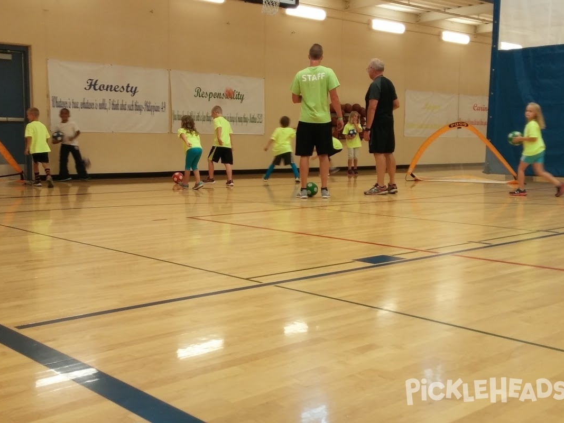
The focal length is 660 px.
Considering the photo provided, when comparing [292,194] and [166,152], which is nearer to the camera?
[292,194]

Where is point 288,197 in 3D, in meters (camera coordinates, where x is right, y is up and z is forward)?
(0.09, 0.19, 8.89)

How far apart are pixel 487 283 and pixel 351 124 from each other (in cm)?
1158

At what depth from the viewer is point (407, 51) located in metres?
18.7

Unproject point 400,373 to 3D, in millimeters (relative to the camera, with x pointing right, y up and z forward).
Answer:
(385, -525, 2163)

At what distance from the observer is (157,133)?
14045 millimetres

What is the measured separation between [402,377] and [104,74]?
12.2 metres

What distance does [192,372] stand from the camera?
7.11ft

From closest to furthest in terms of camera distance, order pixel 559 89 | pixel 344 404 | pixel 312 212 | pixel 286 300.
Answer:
pixel 344 404 → pixel 286 300 → pixel 312 212 → pixel 559 89

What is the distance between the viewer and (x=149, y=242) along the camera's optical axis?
15.9 ft

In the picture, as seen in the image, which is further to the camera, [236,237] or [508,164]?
[508,164]

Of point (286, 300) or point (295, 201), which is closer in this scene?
point (286, 300)

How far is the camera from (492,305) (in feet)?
9.97

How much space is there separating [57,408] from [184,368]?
46 centimetres

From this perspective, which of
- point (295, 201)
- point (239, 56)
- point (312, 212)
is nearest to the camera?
point (312, 212)

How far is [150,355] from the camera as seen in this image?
2325 mm

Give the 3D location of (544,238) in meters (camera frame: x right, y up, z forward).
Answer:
(2.04, -0.21, 5.17)

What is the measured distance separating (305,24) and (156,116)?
4677 mm

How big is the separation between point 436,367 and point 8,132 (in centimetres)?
1170

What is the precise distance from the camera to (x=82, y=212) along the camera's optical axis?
6.93 meters

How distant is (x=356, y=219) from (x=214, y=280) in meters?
2.98

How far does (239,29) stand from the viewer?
594 inches

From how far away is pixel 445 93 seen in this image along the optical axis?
20.0m
